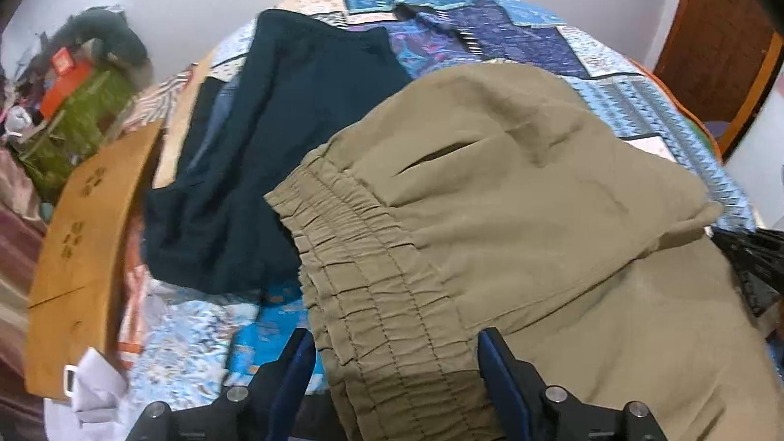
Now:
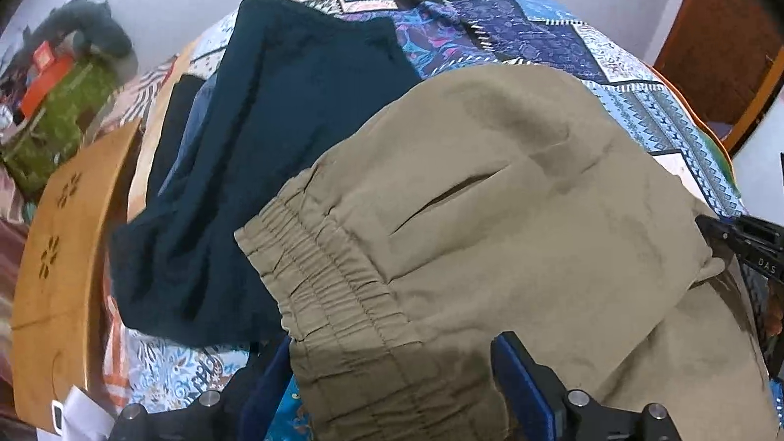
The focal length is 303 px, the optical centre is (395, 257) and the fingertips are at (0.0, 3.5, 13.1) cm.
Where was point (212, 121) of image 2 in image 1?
[235, 113]
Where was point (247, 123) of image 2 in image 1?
[263, 115]
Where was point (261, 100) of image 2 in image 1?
[276, 98]
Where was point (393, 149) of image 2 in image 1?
[393, 128]
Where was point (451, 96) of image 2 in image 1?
[441, 89]
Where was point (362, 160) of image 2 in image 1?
[368, 136]
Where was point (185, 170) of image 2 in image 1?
[211, 151]
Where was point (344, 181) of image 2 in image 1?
[355, 150]
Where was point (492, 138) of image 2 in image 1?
[474, 118]
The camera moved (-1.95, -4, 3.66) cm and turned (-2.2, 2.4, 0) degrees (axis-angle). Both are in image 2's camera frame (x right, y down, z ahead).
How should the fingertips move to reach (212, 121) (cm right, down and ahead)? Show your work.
In image 1: (235, 113)
Lens distortion: too large to triangulate
Depth by eye ≈ 18.2 cm
Right of the camera ≈ -13.8 cm
Down from the camera ≈ -10.2 cm
From the fingertips = (right, down, depth) - fingertips = (-13.8, -10.2, 18.2) - (0.0, 3.5, 13.1) = (-13.8, -13.7, 5.1) cm
Between the fingers? no
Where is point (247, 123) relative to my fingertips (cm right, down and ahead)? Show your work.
In image 1: (263, 115)
Lens distortion: too large to triangulate
Depth by eye ≈ 19.4 cm
Right of the camera ≈ -11.3 cm
Down from the camera ≈ -10.2 cm
From the fingertips = (right, down, depth) - fingertips = (-11.3, -10.2, 19.4) - (0.0, 3.5, 13.1) = (-11.3, -13.7, 6.3) cm
Between the fingers? no
